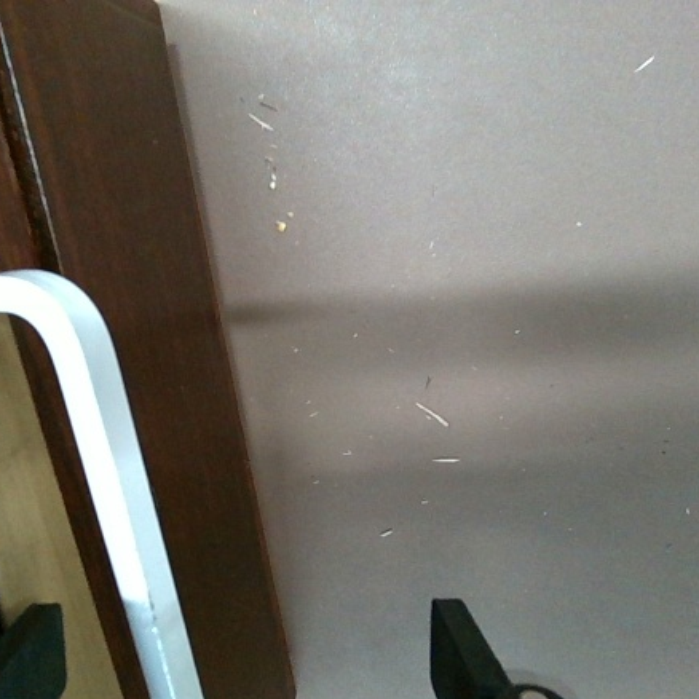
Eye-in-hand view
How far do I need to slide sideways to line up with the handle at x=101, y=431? Left 2.8 centimeters
